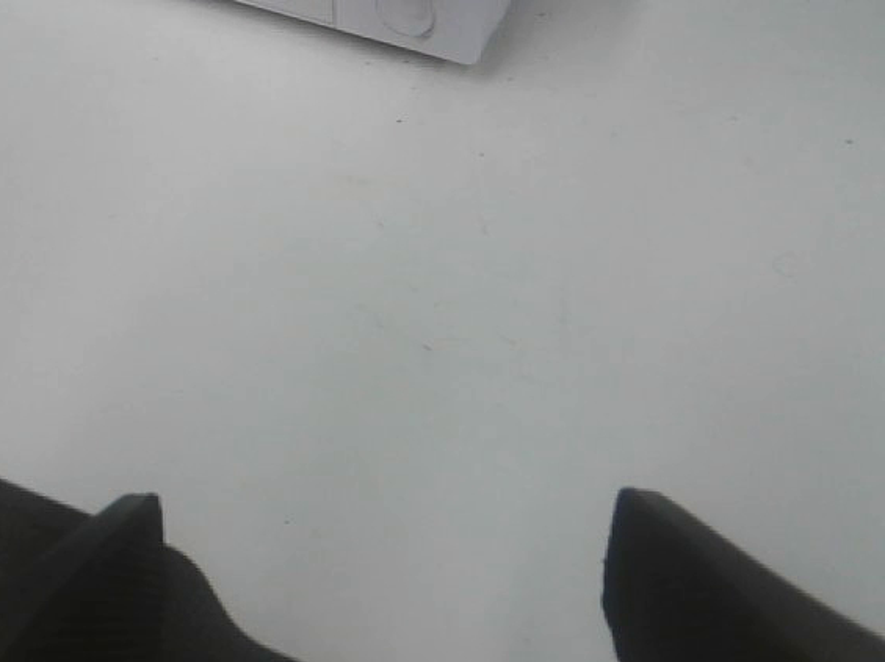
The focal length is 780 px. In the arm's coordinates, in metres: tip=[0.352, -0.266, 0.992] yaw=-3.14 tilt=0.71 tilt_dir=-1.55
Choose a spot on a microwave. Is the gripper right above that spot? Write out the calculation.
Microwave: at (451, 30)
Going straight down, the gripper lands at: (378, 603)
Error right in the picture: about 0.042 m
Error up in the picture: about 0.315 m
Picture right, in the arm's axes = (cos(yaw), sin(yaw)) = (cos(-3.14), sin(-3.14)) = (-1.000, -0.002)
Picture up, in the arm's axes = (-sin(yaw), cos(yaw)) = (0.002, -1.000)
Move = error right * picture right + error up * picture up = 0.042 * (-1.000, -0.002) + 0.315 * (0.002, -1.000) = (-0.041, -0.315) m
Goal = tip + move = (0.352, -0.266) + (-0.041, -0.315) = (0.311, -0.581) m
Distance to move = sqrt((-0.041)^2 + (-0.315)^2) = 0.318 m
Lined up (within 0.02 m)? 0.318 >= 0.02, so no
